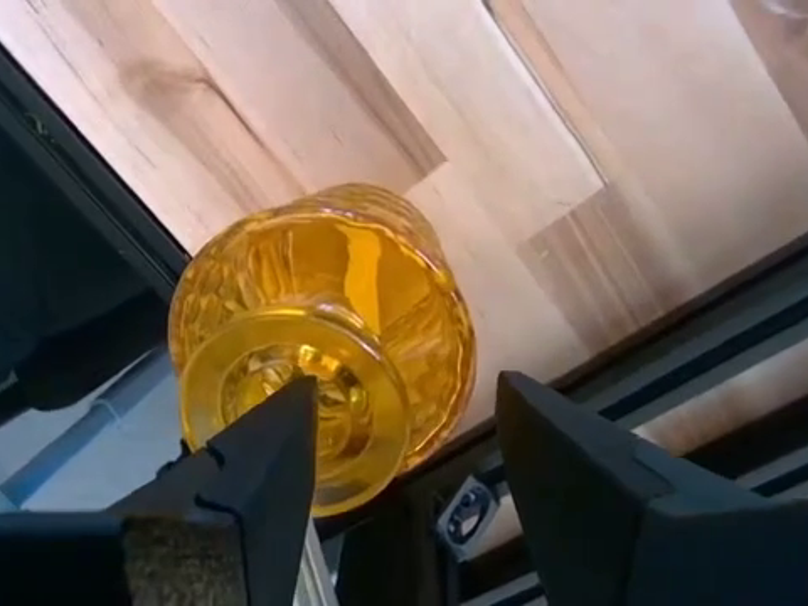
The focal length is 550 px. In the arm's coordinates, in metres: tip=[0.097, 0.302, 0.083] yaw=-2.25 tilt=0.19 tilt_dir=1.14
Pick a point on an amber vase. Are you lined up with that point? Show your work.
Amber vase: pixel (322, 339)
Going straight down, the gripper lands at: (409, 397)
Offset right in the image ≈ -0.016 m
Offset up in the image ≈ 0.015 m
Image right, in the arm's axes = (cos(yaw), sin(yaw)) = (cos(-2.25), sin(-2.25)) = (-0.628, -0.778)
Image up, in the arm's axes = (-sin(yaw), cos(yaw)) = (0.778, -0.628)
Move = offset right × image right + offset up × image up = -0.016 × (-0.628, -0.778) + 0.015 × (0.778, -0.628) = (0.022, 0.003) m
New position = tip + move = (0.097, 0.302) + (0.022, 0.003) = (0.119, 0.305) m
Length of the move = √(0.022² + 0.003²) = 0.022 m
Lined up (within 0.02 m)? 0.022 ≥ 0.02, so no
